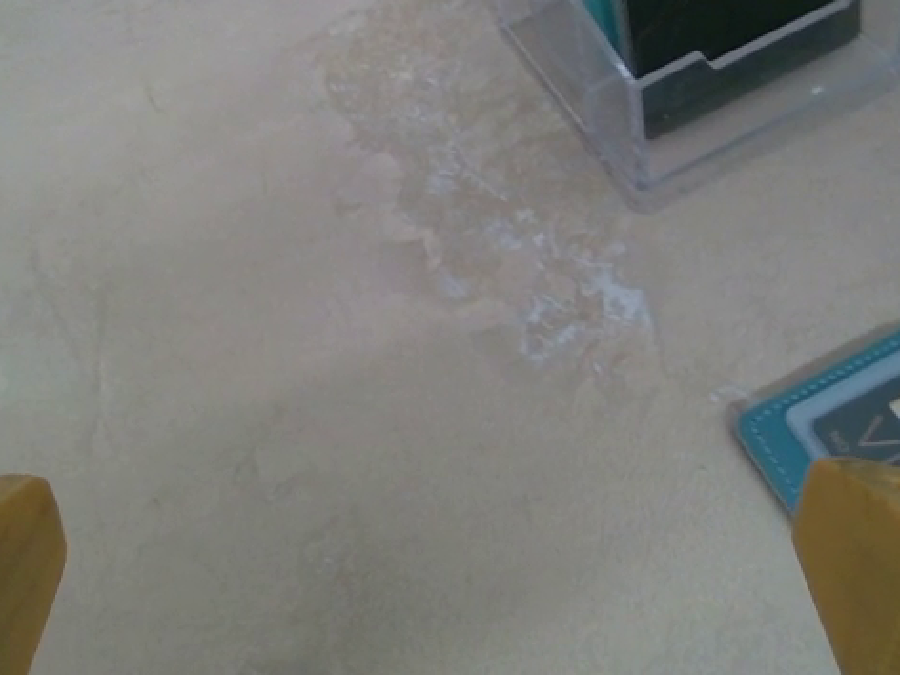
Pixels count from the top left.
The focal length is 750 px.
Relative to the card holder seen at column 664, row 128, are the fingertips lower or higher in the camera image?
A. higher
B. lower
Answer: B
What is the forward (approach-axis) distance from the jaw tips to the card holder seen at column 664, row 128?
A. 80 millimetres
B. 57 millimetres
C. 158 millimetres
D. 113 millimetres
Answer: C
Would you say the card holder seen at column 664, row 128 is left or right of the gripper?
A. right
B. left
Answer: A
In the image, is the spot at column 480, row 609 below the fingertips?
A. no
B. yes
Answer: B
